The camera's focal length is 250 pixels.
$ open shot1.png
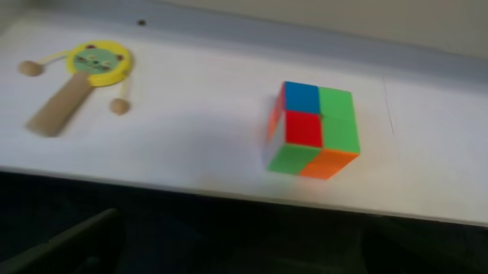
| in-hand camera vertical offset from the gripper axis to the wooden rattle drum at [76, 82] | Up 0.8 in. |
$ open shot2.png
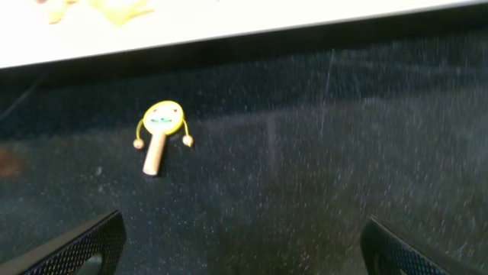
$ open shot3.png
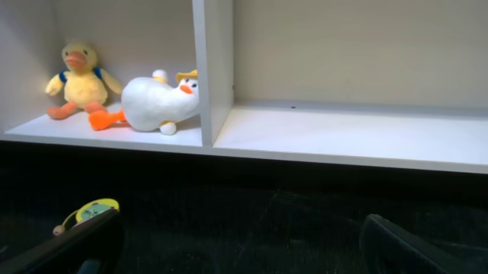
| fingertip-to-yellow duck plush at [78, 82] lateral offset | Left 11.0 in. |
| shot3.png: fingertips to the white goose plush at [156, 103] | 10.7 in. |
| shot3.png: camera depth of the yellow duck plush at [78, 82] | 16.2 in. |
